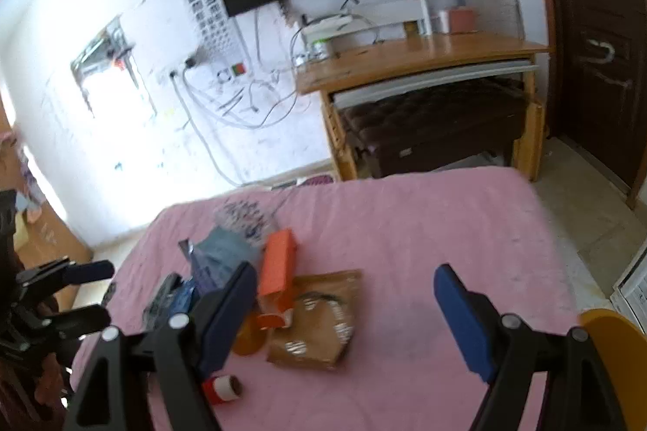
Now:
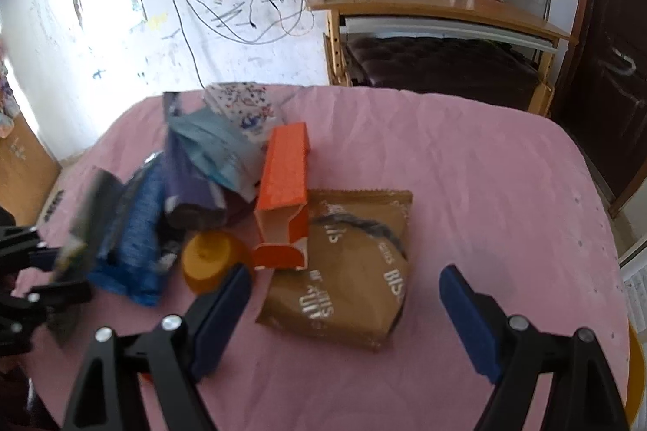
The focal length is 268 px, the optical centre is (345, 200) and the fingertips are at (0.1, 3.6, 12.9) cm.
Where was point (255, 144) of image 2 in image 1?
[257, 248]
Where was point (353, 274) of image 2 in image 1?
[318, 327]
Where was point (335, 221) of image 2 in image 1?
[311, 296]
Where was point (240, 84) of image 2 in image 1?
[238, 203]
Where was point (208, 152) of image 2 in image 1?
[227, 265]
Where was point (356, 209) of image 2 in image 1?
[324, 286]
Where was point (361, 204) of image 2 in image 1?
[328, 282]
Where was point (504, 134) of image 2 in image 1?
[448, 200]
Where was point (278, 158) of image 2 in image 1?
[271, 259]
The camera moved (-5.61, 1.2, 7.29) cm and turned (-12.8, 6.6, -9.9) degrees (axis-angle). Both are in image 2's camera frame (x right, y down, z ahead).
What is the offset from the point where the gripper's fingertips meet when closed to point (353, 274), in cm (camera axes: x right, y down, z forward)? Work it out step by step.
Match in image 1: (318, 327)
Lens distortion: too large to triangulate
Depth by eye ≈ 11.3 cm
Right of the camera = (x - centre x) * depth / focal length = (353 - 345) * 11.3 / 268 = 0.3 cm
Down from the camera = (y - centre y) * depth / focal length = (274 - 200) * 11.3 / 268 = 3.1 cm
From the fingertips = (right, down, depth) - fingertips = (0.3, 3.1, 11.3) - (0.1, 3.6, 12.9) = (0.2, -0.5, -1.6) cm
Is that point where the fingertips would close? yes
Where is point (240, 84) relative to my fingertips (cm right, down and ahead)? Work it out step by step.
Match in image 1: (238, 203)
Lens distortion: too large to triangulate
Depth by eye ≈ 21.0 cm
Right of the camera ≈ -9.3 cm
Down from the camera ≈ -10.4 cm
From the fingertips = (right, down, depth) - fingertips = (-9.3, -10.4, 21.0) - (0.1, 3.6, 12.9) = (-9.4, -14.0, 8.1) cm
Is that point where the fingertips would close? no
